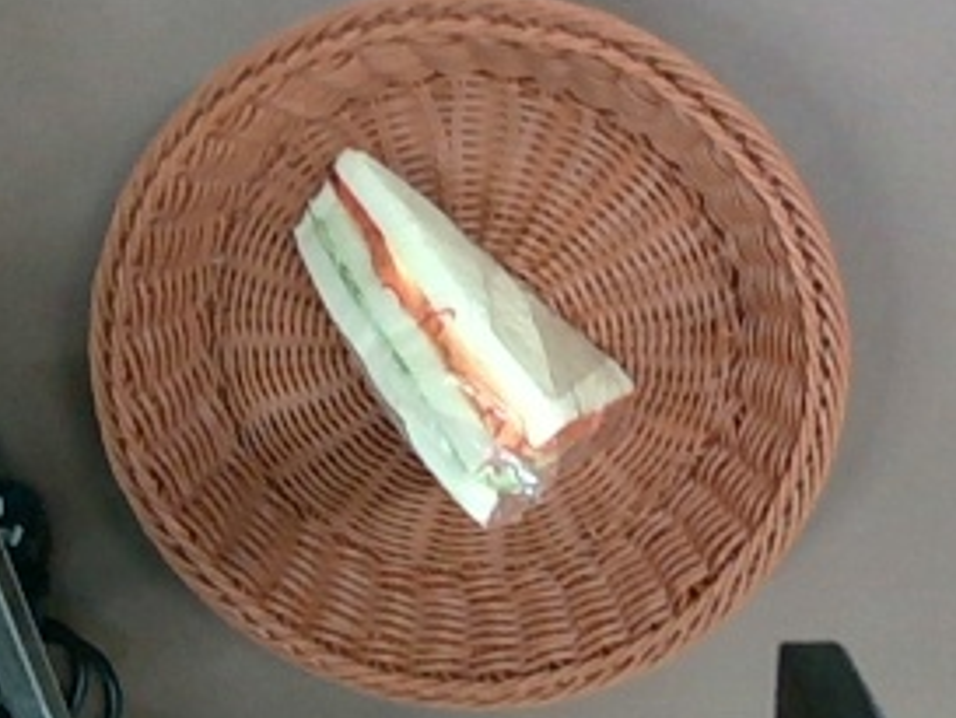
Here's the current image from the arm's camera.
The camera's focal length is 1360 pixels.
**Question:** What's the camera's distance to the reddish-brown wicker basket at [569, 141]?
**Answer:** about 54.2cm

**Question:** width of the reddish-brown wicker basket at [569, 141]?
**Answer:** about 28.7cm

